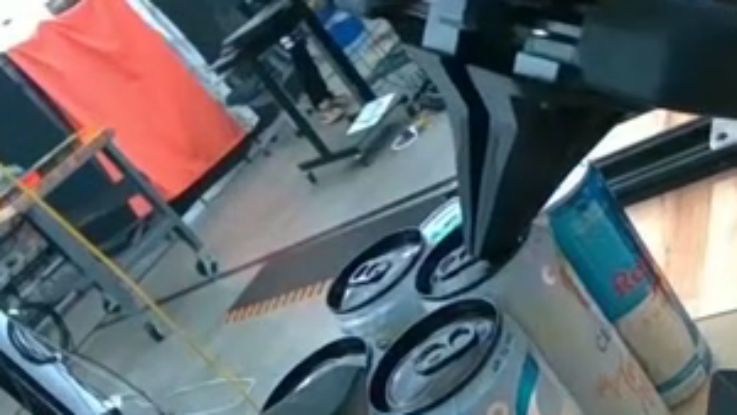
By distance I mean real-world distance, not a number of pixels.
how far is it the spot at (121, 364) to the spot at (595, 394)
14.2ft
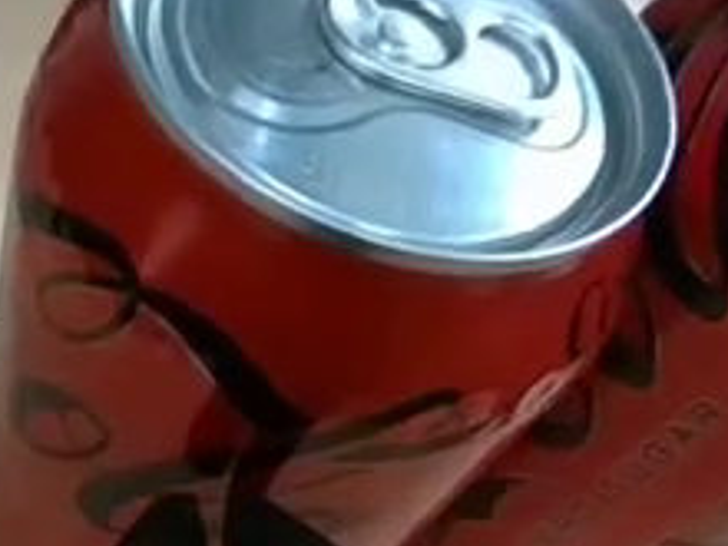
how far is it the spot at (653, 74) to the spot at (140, 342)
0.2ft
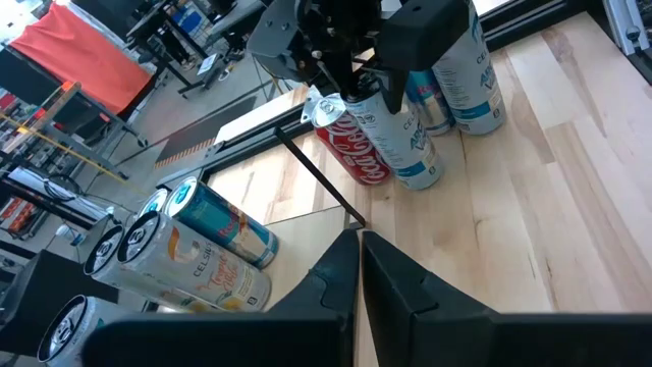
how far is it the spot at (112, 315) to the spot at (455, 267)
1.1ft
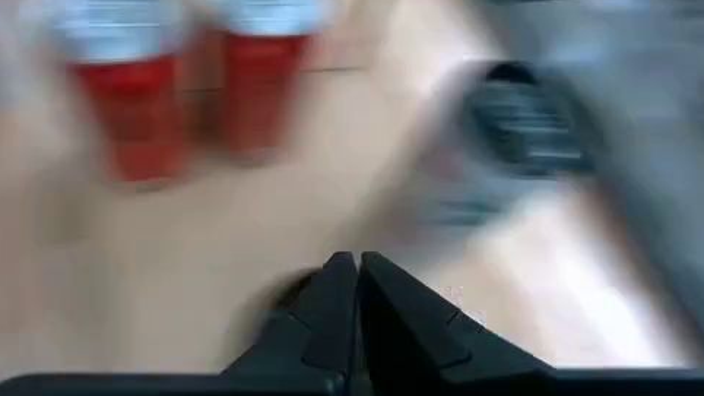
how far is it the spot at (41, 361) to the spot at (216, 317)
0.4ft
